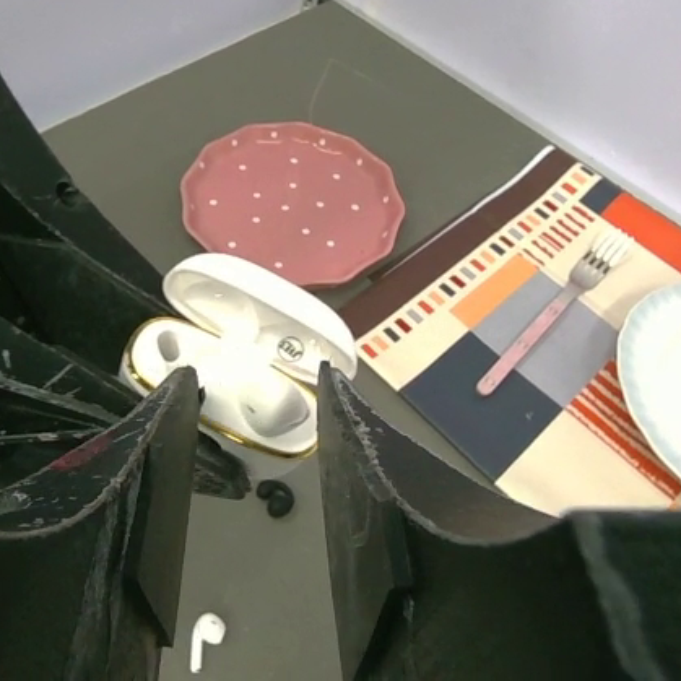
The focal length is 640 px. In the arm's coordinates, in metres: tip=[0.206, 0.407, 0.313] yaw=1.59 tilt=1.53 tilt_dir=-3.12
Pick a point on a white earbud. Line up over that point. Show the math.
White earbud: at (210, 631)
Spot straight below the gripper: (256, 389)
Error right in the image ≈ -0.013 m
Error up in the image ≈ -0.001 m
Image right, in the arm's axes = (cos(yaw), sin(yaw)) = (cos(1.59), sin(1.59)) = (-0.019, 1.000)
Image up, in the arm's axes = (-sin(yaw), cos(yaw)) = (-1.000, -0.019)
Move = error right × image right + error up × image up = -0.013 × (-0.019, 1.000) + (-0.001) × (-1.000, -0.019) = (0.001, -0.013) m
New position = tip + move = (0.206, 0.407) + (0.001, -0.013) = (0.207, 0.394) m
Distance to move = √(0.001² + (-0.013)²) = 0.013 m
Already lined up (within 0.02 m)? 0.013 < 0.02, so yes
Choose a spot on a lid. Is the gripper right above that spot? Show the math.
Lid: at (225, 291)
Spot straight below the gripper: (256, 389)
Error right in the image ≈ -0.009 m
Error up in the image ≈ 0.021 m
Image right, in the arm's axes = (cos(yaw), sin(yaw)) = (cos(1.59), sin(1.59)) = (-0.019, 1.000)
Image up, in the arm's axes = (-sin(yaw), cos(yaw)) = (-1.000, -0.019)
Move = error right × image right + error up × image up = -0.009 × (-0.019, 1.000) + 0.021 × (-1.000, -0.019) = (-0.021, -0.009) m
New position = tip + move = (0.206, 0.407) + (-0.021, -0.009) = (0.185, 0.398) m
Distance to move = √((-0.021)² + (-0.009)²) = 0.023 m
Lined up (within 0.02 m)? 0.023 ≥ 0.02, so no
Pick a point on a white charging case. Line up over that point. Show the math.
White charging case: at (257, 332)
Spot straight below the gripper: (256, 389)
Error right in the image ≈ 0.000 m
Error up in the image ≈ 0.016 m
Image right, in the arm's axes = (cos(yaw), sin(yaw)) = (cos(1.59), sin(1.59)) = (-0.019, 1.000)
Image up, in the arm's axes = (-sin(yaw), cos(yaw)) = (-1.000, -0.019)
Move = error right × image right + error up × image up = 0.000 × (-0.019, 1.000) + 0.016 × (-1.000, -0.019) = (-0.016, 0.000) m
New position = tip + move = (0.206, 0.407) + (-0.016, 0.000) = (0.190, 0.407) m
Distance to move = √((-0.016)² + 0.000²) = 0.016 m
Already lined up (within 0.02 m)? 0.016 < 0.02, so yes
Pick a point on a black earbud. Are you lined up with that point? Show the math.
Black earbud: at (275, 493)
Spot straight below the gripper: (256, 389)
Error right in the image ≈ 0.026 m
Error up in the image ≈ 0.084 m, after correcting for the viewing angle (in raw pixels, the point is below the landing spot)
Image right, in the arm's axes = (cos(yaw), sin(yaw)) = (cos(1.59), sin(1.59)) = (-0.019, 1.000)
Image up, in the arm's axes = (-sin(yaw), cos(yaw)) = (-1.000, -0.019)
Move = error right × image right + error up × image up = 0.026 × (-0.019, 1.000) + 0.084 × (-1.000, -0.019) = (-0.084, 0.024) m
New position = tip + move = (0.206, 0.407) + (-0.084, 0.024) = (0.122, 0.431) m
Distance to move = √((-0.084)² + 0.024²) = 0.087 m
Lined up (within 0.02 m)? 0.087 ≥ 0.02, so no
